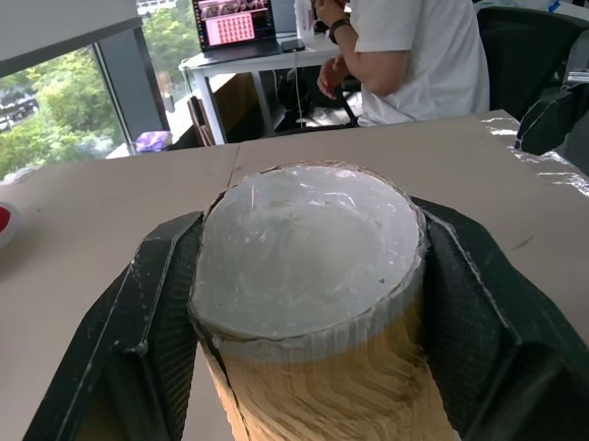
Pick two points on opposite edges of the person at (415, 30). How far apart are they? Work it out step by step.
Real size ≈ 30.2 cm
Edges: (336, 40), (477, 23)
Size in pixels = √((477 − 336)² + (40 − 23)²) = 142 px
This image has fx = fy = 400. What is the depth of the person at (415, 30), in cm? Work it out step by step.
Depth = focal length × real size ÷ size in pixels = 400 × 30.2 ÷ 142 = 85.1 cm
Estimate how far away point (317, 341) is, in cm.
6.7
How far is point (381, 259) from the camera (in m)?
0.076
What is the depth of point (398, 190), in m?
0.090
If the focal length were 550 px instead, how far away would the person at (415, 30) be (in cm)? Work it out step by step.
Depth = focal length × real size ÷ size in pixels = 550 × 30.2 ÷ 142 = 117.0 cm
